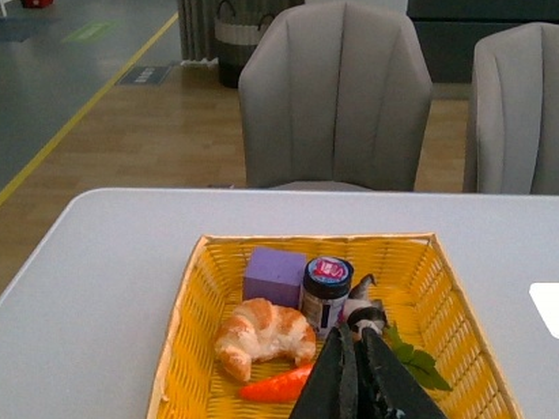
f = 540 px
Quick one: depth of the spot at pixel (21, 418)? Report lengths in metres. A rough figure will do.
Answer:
0.49 metres.
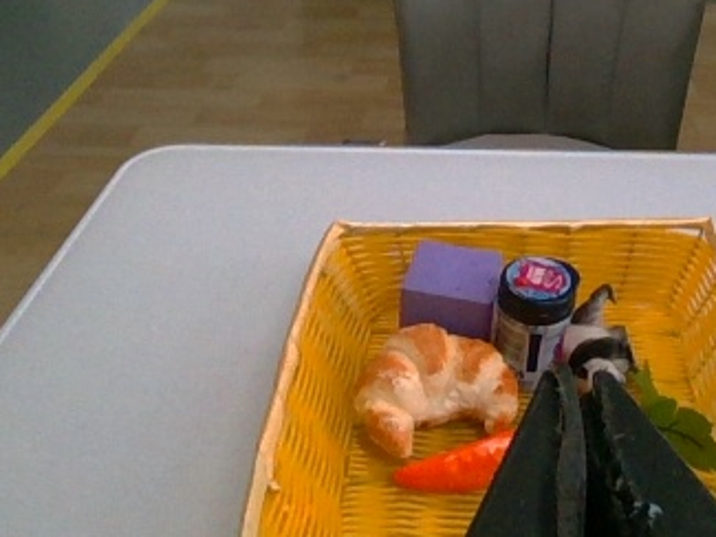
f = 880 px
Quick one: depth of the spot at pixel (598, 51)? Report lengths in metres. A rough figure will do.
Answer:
1.22 metres.
